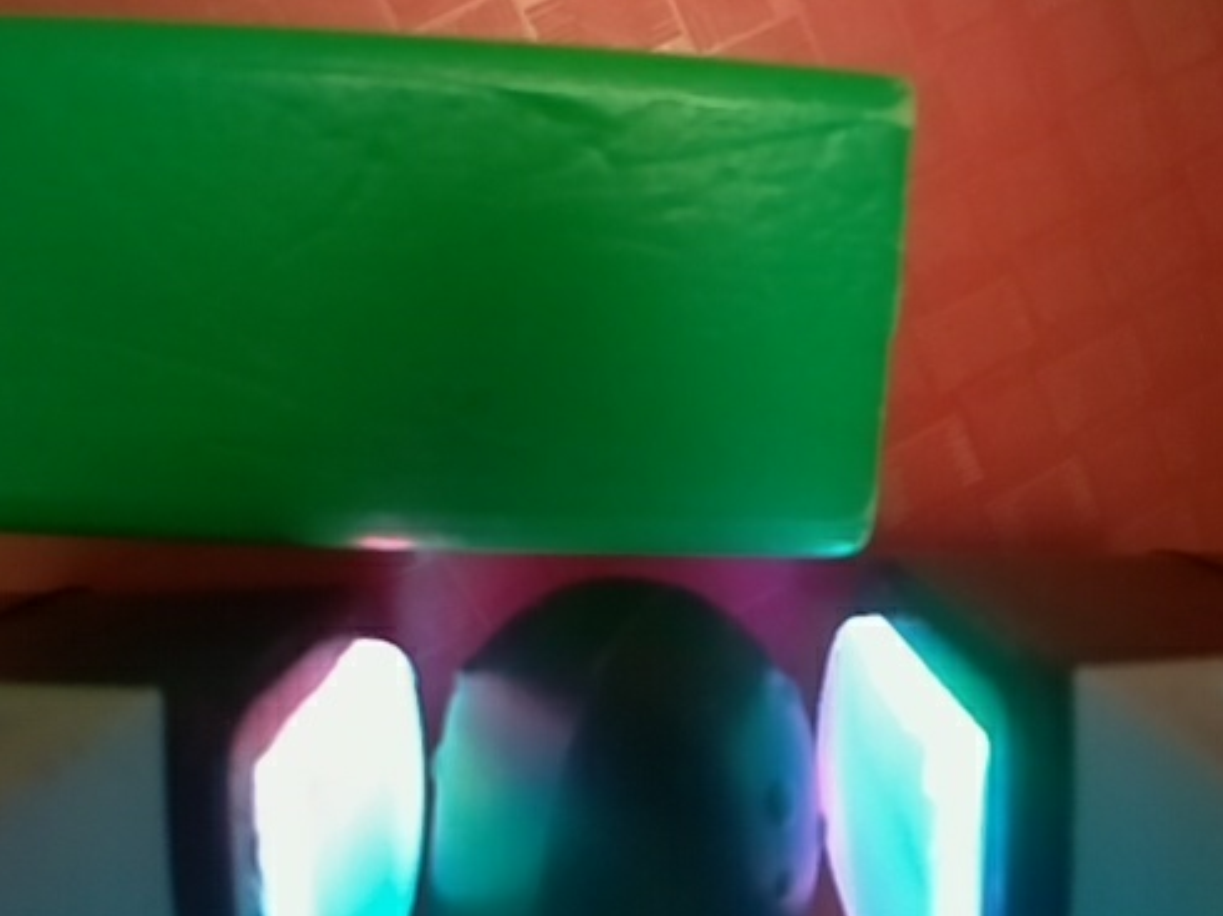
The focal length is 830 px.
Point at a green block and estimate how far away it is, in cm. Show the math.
Position in the image: (183, 283)
Opposite edges: (353, 541), (376, 38)
Span in the image = √((376 − 353)² + (541 − 38)²) = 504 px
Real span ≈ 2.8 cm
Distance from the camera = focal length × real span ÷ span in the image = 830 × 2.8 ÷ 504 = 4.6 cm
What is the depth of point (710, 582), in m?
0.07
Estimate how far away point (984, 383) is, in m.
0.06
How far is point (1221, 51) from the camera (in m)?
0.06
